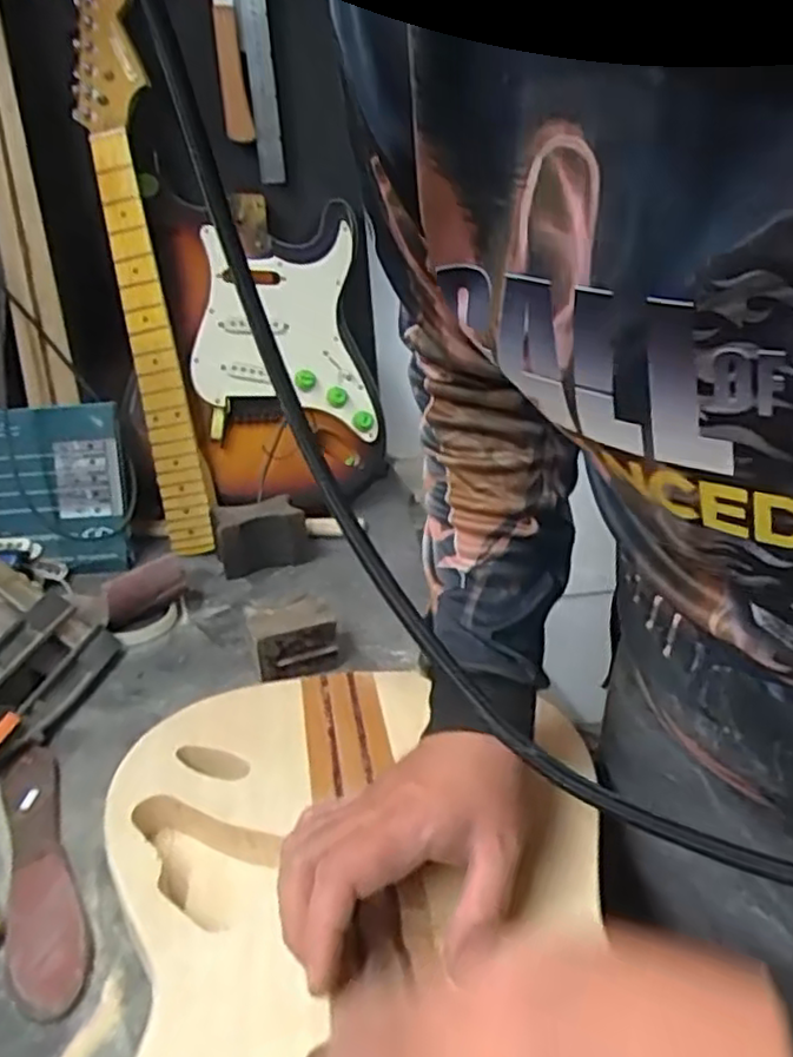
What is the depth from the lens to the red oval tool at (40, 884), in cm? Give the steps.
Opposite edges: (43, 746), (49, 1023)
Actual size across the line of sight ≈ 17.5 cm
Apparent size = √((49 − 43)² + (1023 − 746)²) = 277 px
Focal length ≈ 790 px
Depth = focal length × actual size / apparent size = 790 × 17.5 / 277 = 49.9 cm
